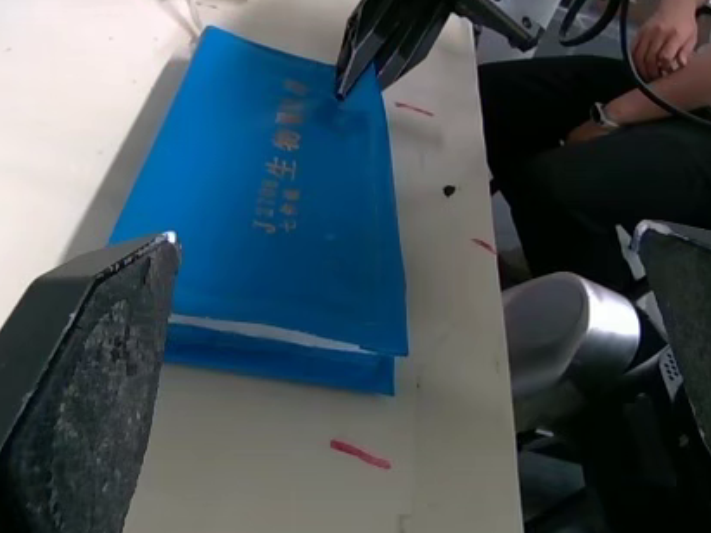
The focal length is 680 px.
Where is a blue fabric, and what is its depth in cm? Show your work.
Location: (265, 172)
Edges: (135, 185), (397, 226)
Size in the image = sqrt((397 - 135)^2 + (226 - 185)^2) = 265 px
Real size: about 8.7 cm
Distance from the camera = focal length * real size / size in the image = 680 * 8.7 / 265 = 22.3 cm
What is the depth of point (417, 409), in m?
0.193
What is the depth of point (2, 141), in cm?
22.8
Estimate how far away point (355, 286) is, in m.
0.204
